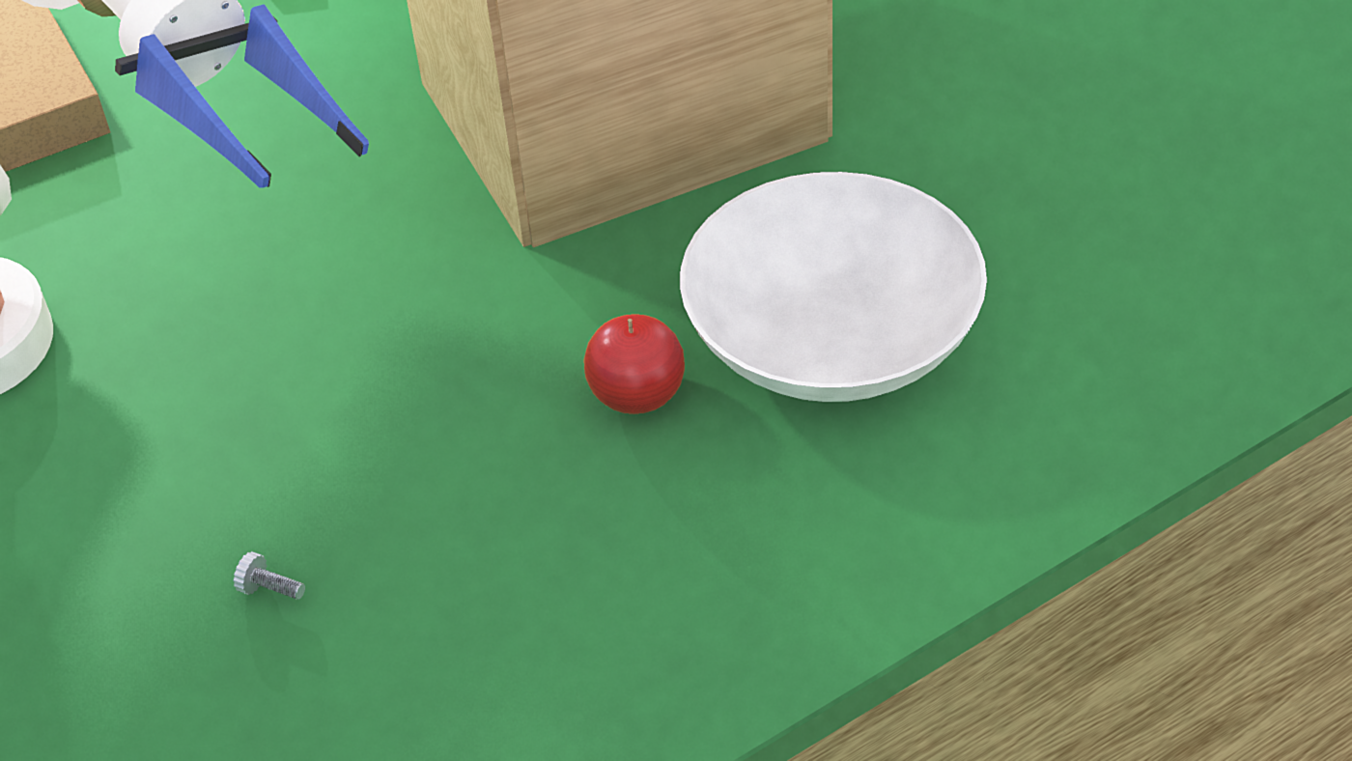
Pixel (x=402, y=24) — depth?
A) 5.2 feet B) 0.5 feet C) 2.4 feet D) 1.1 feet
A)
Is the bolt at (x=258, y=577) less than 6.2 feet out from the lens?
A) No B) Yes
B)
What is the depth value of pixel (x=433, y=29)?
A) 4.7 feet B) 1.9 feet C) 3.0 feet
A)
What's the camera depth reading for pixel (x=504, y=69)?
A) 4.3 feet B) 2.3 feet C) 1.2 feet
A)
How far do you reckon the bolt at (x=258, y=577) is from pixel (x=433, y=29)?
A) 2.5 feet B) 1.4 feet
B)
